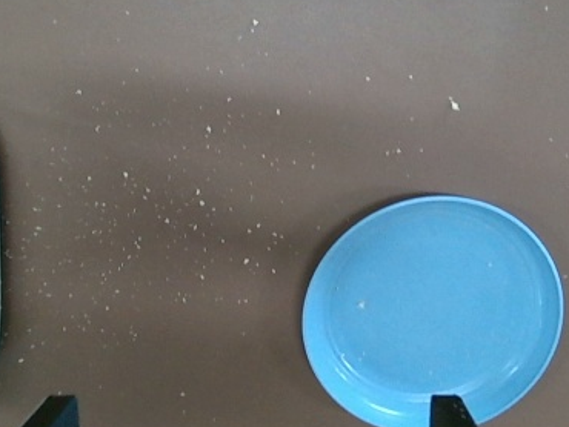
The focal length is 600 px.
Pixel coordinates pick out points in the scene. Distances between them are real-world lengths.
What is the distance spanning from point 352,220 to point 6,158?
25.8cm

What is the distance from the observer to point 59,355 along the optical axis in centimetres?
48.1

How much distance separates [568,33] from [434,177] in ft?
0.455

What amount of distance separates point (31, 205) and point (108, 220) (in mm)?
57

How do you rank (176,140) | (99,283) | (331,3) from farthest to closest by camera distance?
(99,283)
(176,140)
(331,3)

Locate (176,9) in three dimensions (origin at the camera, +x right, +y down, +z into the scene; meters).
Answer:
(-0.074, -0.140, 0.404)

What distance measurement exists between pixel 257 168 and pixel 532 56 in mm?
214

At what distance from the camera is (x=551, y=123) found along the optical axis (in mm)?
432

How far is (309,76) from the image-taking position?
0.419 meters

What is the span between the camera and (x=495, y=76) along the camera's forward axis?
16.56 inches

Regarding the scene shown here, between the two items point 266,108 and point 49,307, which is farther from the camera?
point 49,307

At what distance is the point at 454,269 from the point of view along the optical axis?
458mm

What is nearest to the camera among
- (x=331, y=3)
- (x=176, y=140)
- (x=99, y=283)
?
(x=331, y=3)

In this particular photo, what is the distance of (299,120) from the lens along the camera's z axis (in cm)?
42.8

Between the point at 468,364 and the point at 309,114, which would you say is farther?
the point at 468,364

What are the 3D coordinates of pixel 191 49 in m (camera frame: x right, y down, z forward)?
(-0.065, -0.115, 0.412)

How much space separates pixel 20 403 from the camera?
1.618 feet

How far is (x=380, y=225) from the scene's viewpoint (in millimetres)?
443

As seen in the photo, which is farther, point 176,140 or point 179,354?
point 179,354

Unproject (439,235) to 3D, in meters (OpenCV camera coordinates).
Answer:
(0.116, 0.016, 0.449)

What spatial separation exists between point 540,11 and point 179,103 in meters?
0.264

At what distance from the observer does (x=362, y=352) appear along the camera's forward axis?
0.477 meters

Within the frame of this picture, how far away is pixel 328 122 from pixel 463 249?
142mm
